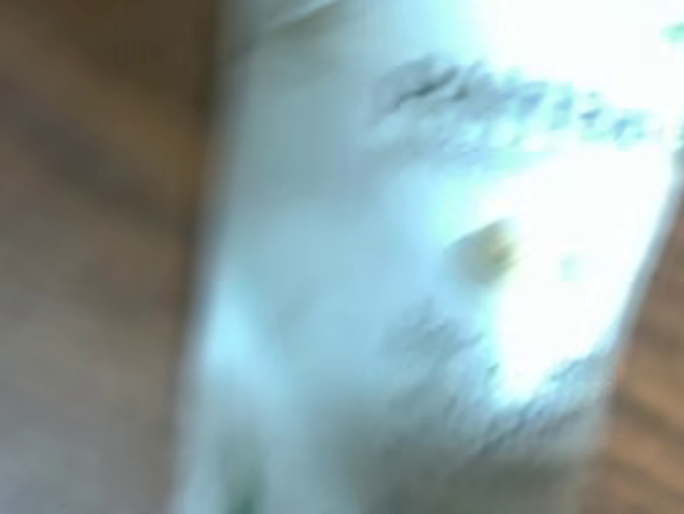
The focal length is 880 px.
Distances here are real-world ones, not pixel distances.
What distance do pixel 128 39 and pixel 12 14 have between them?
0.015 meters

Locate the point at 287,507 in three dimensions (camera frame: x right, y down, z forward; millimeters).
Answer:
(-7, 35, 124)

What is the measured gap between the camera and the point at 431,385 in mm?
121

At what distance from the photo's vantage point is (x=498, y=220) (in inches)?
4.55

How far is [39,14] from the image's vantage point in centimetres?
11.9

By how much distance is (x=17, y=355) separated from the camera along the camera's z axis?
0.129 m

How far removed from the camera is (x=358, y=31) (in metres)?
0.109

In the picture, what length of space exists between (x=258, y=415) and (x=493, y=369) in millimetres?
33

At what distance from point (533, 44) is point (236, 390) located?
2.40 inches

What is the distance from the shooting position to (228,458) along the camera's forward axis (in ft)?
0.405

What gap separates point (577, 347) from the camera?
0.403 ft

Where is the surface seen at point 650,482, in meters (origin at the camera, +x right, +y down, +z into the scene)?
(0.054, 0.040, 0.150)

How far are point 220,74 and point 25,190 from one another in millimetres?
31

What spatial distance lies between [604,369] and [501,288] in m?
0.023

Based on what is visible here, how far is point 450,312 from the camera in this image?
118mm

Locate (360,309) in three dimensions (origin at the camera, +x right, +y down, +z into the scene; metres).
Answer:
(0.003, 0.007, 0.117)

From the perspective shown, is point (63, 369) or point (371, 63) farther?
point (63, 369)

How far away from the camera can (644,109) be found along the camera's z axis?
0.115m

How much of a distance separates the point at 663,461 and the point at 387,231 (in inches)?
2.86
